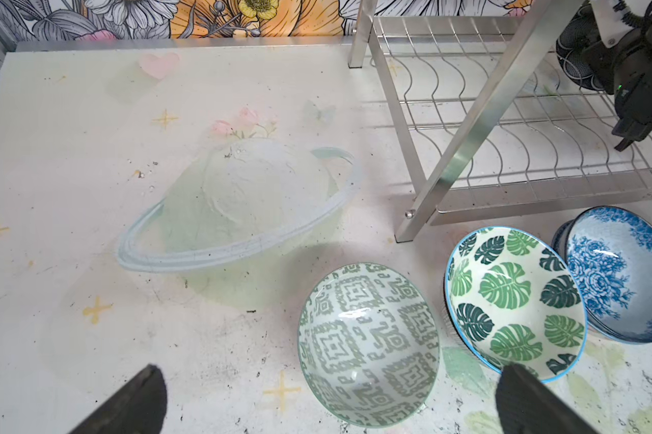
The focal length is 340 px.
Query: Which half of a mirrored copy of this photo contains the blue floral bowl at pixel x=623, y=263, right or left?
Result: left
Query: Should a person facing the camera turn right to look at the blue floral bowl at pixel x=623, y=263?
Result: no
